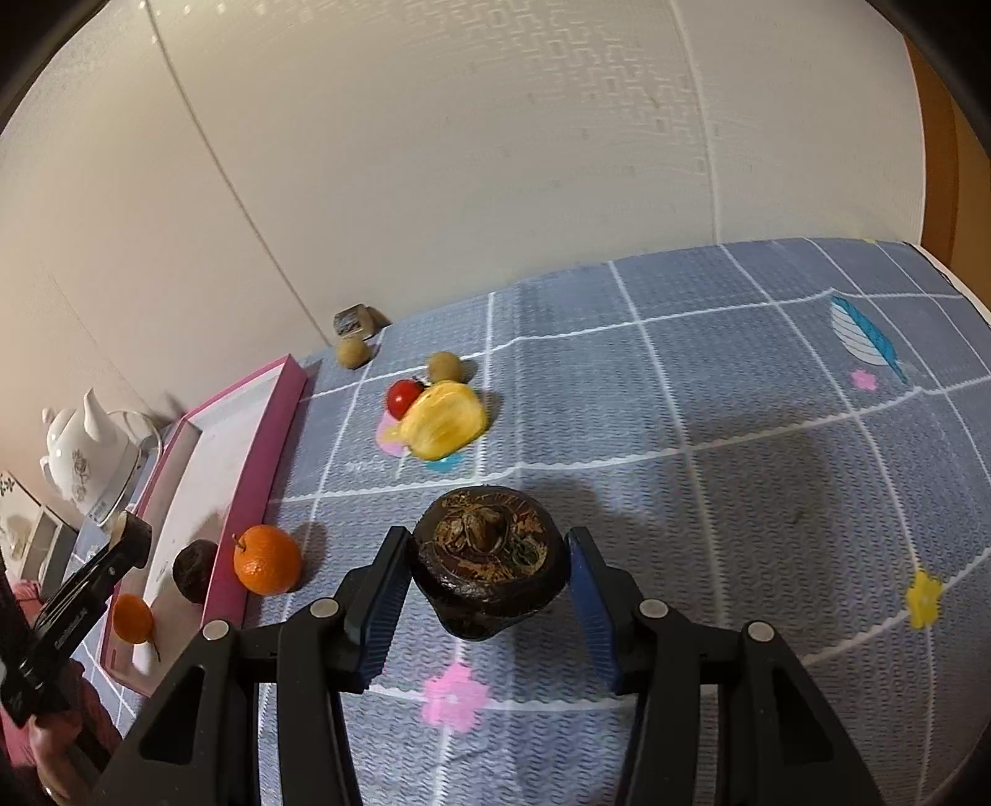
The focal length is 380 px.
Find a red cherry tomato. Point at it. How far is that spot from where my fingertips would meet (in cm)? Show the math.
Where the fingertips would meet: at (490, 537), depth: about 12.9 cm
Red cherry tomato: at (401, 395), depth: about 22.3 cm
Ahead = object depth - fingertip depth = 22.3 - 12.9 = 9.4 cm
Right of the fingertips: about -5.2 cm
Down from the fingertips: about -5.8 cm
Straight-line distance = sqrt(ahead^2 + right^2 + down^2) = sqrt(9.4^2 + (-5.2)^2 + (-5.8)^2) = 12.2 cm
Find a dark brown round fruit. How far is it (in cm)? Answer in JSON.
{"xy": [490, 561], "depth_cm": 10.1}
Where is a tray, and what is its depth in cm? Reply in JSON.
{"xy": [208, 488], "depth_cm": 27.7}
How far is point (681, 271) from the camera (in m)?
0.250
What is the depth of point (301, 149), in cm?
21.8
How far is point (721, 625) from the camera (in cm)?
10.7
